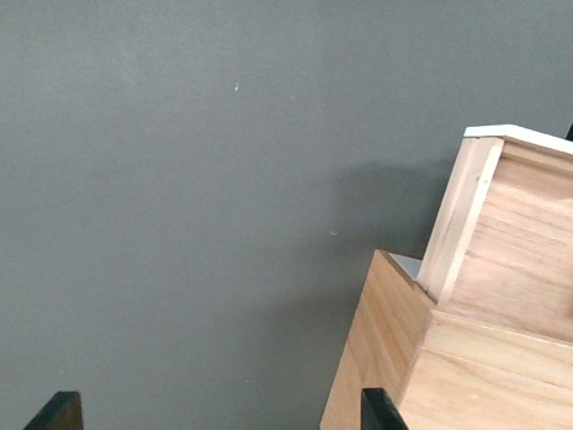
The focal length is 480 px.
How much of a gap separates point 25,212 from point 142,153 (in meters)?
0.166

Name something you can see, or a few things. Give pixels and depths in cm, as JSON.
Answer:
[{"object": "drawer", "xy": [545, 231], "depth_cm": 46.4}]

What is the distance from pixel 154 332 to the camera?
60.0 centimetres

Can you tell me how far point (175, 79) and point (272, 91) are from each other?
0.366ft

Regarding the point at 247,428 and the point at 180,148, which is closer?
the point at 180,148

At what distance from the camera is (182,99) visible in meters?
0.548

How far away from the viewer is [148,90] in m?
0.544

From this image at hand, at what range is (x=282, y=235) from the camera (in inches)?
22.94

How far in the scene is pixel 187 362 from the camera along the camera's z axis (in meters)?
0.611

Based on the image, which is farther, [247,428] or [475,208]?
[247,428]

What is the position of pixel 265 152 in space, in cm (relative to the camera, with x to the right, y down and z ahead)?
(-2.5, -7.3, 56.3)

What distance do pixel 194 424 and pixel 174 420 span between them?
2.7 cm

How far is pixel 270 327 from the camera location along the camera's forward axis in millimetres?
605

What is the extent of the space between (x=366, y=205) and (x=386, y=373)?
20.9 cm

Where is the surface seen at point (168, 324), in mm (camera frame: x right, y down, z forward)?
(-152, 141, 599)

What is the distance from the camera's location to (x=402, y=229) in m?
0.588

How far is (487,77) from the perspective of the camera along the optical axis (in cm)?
55.8

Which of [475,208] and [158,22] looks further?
[158,22]
